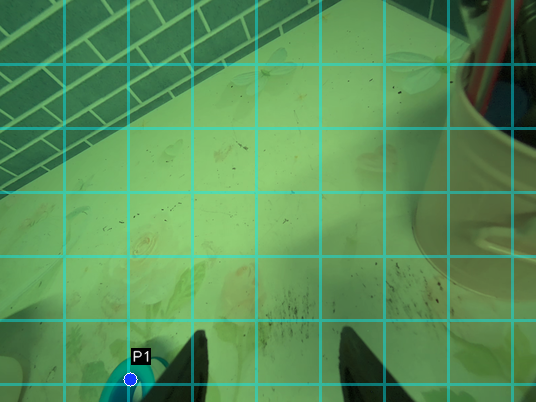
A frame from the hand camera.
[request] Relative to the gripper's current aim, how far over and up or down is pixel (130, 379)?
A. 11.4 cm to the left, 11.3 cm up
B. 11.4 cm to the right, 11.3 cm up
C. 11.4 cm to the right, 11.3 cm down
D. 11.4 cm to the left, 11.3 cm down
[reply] D.
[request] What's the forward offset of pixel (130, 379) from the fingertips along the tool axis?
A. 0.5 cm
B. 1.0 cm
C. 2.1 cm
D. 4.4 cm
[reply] D.
